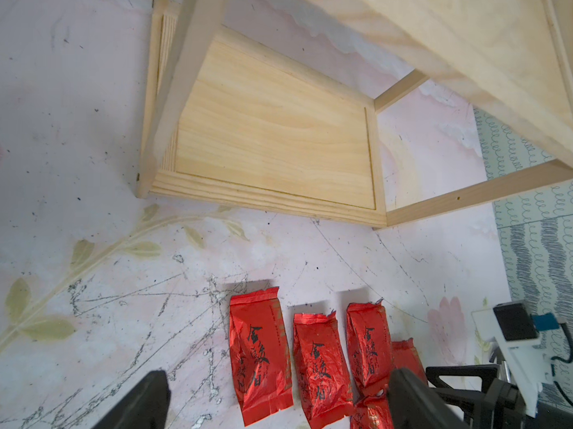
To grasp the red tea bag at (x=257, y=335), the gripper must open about 53 mm.
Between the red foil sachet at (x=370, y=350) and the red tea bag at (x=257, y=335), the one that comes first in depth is the red tea bag.
